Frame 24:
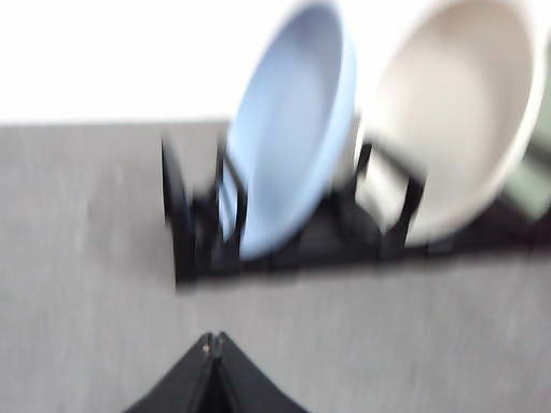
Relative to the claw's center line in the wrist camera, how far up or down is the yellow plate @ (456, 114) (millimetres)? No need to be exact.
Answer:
Up 32 mm.
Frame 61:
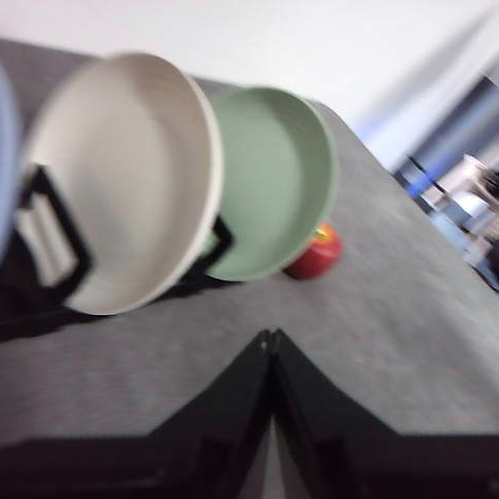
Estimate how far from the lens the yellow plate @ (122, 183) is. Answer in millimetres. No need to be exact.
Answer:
386 mm.
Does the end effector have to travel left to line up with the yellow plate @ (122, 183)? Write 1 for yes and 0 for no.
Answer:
1
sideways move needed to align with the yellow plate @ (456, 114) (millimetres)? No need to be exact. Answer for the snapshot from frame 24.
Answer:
Right 207 mm.
